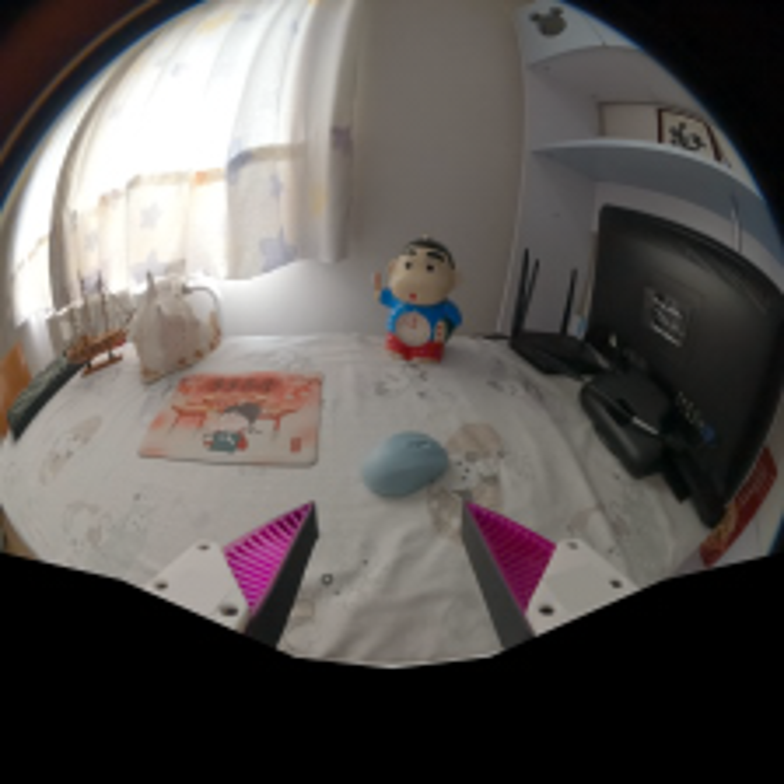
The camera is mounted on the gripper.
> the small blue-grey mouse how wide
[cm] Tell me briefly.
Just about 7.9cm.
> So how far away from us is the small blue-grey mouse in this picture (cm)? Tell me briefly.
31.2cm or so.
